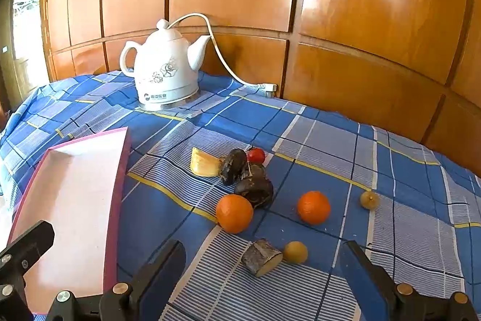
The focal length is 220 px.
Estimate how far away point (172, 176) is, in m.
0.28
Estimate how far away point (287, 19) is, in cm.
40.6
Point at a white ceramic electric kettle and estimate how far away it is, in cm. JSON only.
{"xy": [165, 68], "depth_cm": 37.7}
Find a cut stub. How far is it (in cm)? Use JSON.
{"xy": [261, 256], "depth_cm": 19.2}
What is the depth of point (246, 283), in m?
0.20
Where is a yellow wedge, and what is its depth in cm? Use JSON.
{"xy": [203, 162], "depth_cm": 28.4}
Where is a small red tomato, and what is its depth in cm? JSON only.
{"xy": [255, 155], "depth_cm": 31.7}
